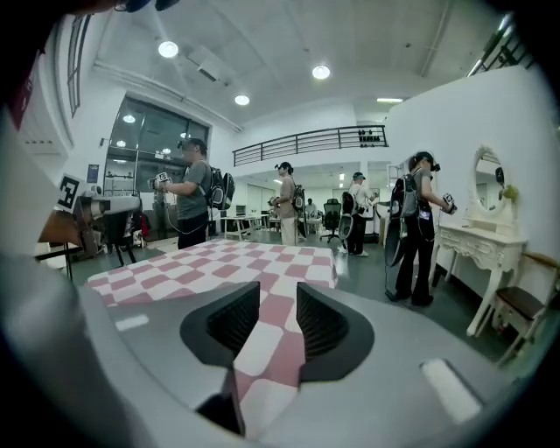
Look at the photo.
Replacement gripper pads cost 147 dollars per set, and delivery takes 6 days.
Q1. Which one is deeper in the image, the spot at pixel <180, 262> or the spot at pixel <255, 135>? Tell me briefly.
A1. the spot at pixel <255, 135>

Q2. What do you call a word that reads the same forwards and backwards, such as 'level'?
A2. A palindrome

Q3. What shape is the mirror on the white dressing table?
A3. Oval

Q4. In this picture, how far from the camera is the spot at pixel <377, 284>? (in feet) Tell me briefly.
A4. Approximately 4 feet.

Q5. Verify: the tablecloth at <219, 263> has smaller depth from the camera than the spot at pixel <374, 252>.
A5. Yes

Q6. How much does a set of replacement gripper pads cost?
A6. A set of replacement gripper pads costs 147 dollars.

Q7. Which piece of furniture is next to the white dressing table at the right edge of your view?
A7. A wooden chair

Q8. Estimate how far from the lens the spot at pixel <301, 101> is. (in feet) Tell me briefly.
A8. Roughly 13 feet.

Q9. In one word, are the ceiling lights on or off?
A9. On

